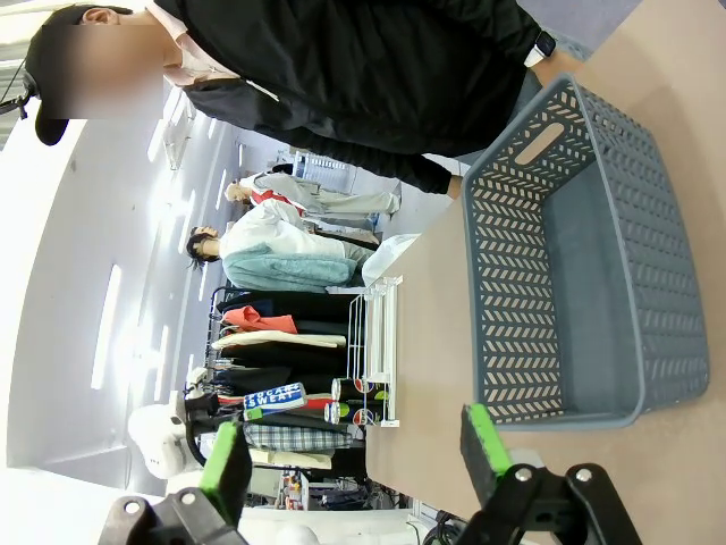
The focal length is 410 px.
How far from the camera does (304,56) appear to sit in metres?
0.580

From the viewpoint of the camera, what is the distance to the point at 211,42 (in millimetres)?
556

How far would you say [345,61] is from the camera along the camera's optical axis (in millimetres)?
599

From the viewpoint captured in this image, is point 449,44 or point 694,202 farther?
point 449,44

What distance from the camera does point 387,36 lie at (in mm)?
588

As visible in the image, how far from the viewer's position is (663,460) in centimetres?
32.0

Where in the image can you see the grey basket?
(590, 249)

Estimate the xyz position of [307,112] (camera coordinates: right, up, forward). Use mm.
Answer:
(-82, 290, 654)

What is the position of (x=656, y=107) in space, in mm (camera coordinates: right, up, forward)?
(363, 216, 375)

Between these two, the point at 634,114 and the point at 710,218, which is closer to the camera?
the point at 710,218

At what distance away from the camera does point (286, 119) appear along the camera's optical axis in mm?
701

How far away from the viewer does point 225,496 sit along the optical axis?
3.96 inches

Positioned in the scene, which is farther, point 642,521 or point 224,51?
point 224,51

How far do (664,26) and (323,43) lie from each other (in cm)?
50.2

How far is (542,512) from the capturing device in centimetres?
8.7

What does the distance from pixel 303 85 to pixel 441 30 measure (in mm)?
249

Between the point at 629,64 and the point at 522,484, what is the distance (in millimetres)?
561

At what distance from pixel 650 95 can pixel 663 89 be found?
0.025 metres
